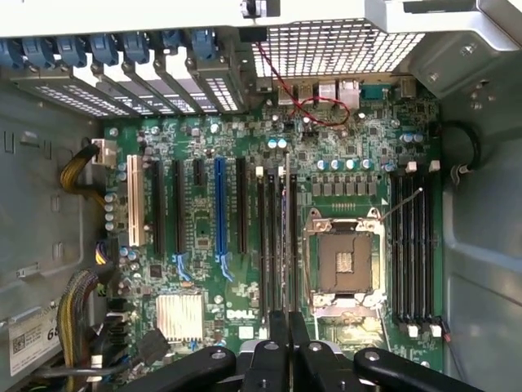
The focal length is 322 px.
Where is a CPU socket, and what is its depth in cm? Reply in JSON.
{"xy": [344, 266], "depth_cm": 30.4}
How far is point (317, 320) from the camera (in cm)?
30.6
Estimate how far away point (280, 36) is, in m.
0.199
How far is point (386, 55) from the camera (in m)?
0.231
